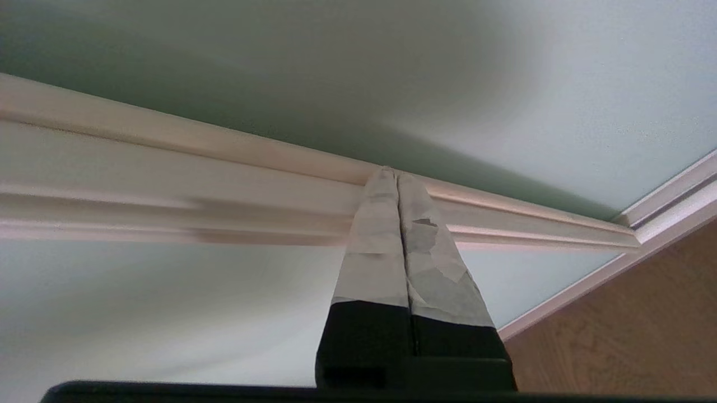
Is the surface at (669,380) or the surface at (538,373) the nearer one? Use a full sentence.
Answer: Of the surface at (669,380) and the surface at (538,373), the lower depth value goes to the surface at (669,380).
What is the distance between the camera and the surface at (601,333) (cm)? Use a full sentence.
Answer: Seen from the camera, the surface at (601,333) lies at a depth of 53.2 cm.
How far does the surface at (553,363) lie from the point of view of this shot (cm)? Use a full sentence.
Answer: The depth of the surface at (553,363) is 57.3 cm.
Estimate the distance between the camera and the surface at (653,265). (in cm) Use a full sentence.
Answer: Seen from the camera, the surface at (653,265) lies at a depth of 50.2 cm.
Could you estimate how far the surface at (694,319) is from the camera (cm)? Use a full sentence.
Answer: The surface at (694,319) sits 46.2 cm from the camera.
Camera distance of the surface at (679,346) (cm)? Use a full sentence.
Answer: From the lens, the surface at (679,346) is about 46.8 cm away.
